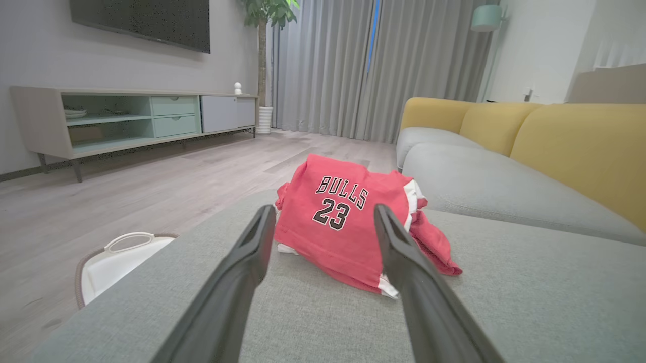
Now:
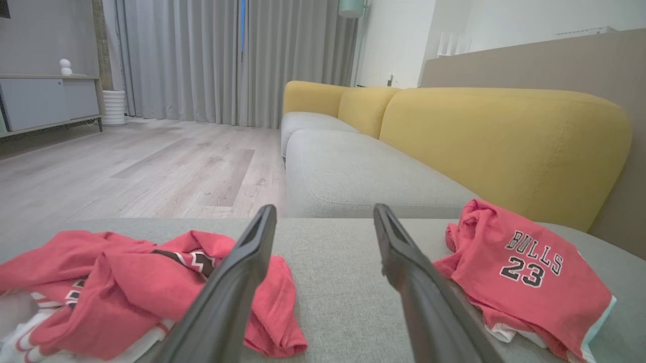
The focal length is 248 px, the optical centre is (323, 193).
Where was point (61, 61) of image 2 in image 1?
[235, 84]
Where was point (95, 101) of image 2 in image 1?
[254, 114]
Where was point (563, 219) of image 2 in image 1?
out of view
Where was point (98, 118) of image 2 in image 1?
[253, 127]
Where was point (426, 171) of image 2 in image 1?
[569, 192]
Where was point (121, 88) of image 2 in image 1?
[270, 105]
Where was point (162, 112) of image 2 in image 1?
[296, 125]
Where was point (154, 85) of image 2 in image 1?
[292, 103]
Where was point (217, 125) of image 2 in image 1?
[337, 137]
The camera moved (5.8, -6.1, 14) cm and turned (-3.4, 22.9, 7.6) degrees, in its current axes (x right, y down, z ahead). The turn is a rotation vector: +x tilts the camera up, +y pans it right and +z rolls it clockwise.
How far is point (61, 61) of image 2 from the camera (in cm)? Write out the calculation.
In image 1: (235, 84)
Lens distortion: too large to triangulate
Depth ≈ 193.5 cm
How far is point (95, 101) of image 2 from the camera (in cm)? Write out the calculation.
In image 1: (254, 114)
Lens distortion: too large to triangulate
Depth ≈ 208.7 cm
